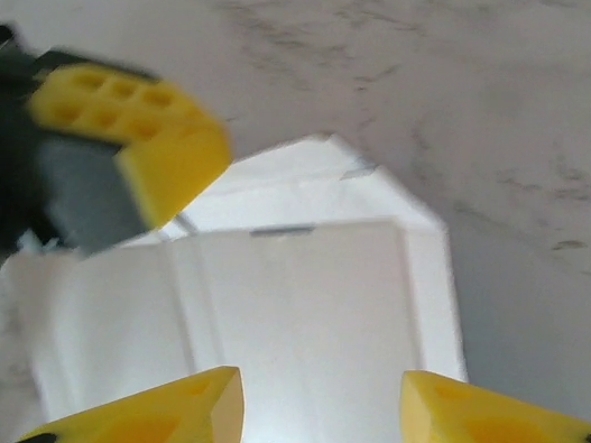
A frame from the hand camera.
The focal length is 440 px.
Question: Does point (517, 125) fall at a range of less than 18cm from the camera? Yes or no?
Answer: no

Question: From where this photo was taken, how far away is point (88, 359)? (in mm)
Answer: around 377mm

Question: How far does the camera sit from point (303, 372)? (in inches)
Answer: around 11in

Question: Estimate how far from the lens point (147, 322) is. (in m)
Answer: around 0.35m

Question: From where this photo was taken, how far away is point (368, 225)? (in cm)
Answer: around 28cm

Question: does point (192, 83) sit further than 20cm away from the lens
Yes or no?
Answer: yes

